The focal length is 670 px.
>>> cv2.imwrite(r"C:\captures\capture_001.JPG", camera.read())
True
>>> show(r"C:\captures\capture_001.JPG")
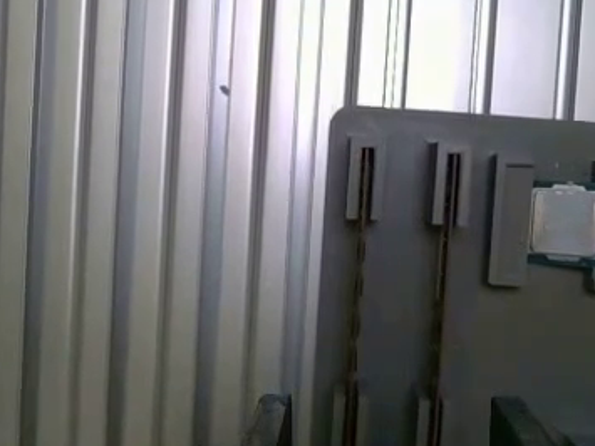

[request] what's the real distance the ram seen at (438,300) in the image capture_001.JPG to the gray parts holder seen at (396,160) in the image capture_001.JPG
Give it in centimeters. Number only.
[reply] 6.5
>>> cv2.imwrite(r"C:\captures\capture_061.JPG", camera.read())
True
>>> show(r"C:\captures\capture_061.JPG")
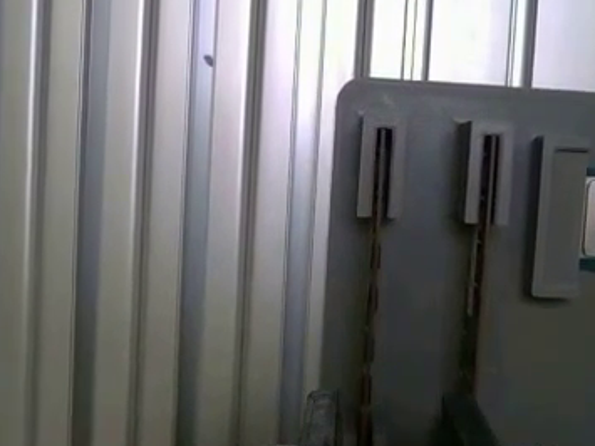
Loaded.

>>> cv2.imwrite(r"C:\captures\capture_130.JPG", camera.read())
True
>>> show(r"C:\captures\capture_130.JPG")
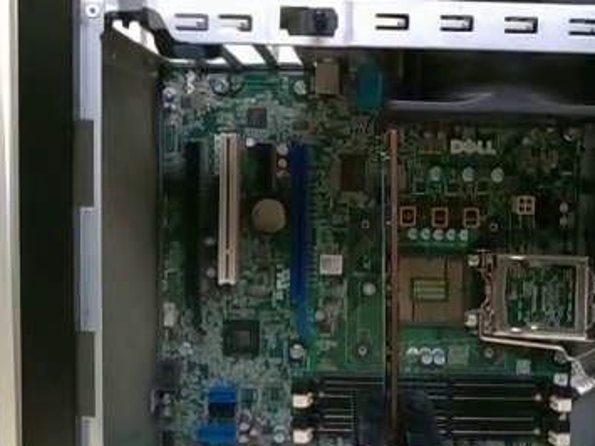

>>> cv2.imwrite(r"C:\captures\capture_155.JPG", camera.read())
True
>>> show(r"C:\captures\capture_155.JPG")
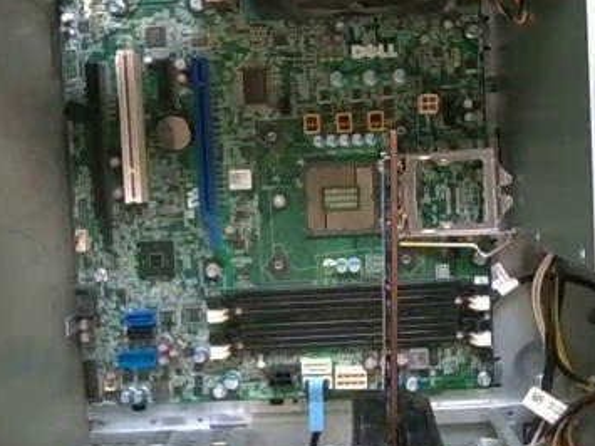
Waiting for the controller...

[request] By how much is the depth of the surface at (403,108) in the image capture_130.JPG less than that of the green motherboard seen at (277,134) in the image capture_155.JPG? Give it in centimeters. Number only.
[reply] 14.5
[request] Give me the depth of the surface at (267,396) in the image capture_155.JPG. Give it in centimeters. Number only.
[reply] 39.9
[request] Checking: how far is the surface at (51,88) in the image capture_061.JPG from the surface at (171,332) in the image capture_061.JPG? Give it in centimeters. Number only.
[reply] 10.1
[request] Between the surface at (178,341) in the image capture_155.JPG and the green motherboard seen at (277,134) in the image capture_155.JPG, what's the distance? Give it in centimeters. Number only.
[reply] 13.5
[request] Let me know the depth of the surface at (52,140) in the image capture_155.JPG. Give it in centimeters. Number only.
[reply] 38.2
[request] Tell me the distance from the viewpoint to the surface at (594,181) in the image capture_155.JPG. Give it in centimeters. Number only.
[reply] 23.7
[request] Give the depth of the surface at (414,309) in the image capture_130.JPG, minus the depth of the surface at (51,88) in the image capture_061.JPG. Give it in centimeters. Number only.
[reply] 13.4
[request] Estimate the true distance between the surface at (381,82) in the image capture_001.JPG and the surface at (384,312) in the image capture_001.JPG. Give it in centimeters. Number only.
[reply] 10.3
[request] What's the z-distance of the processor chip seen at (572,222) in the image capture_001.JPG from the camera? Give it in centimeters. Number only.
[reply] 28.1
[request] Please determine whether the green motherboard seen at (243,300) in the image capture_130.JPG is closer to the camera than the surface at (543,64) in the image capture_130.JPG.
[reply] no
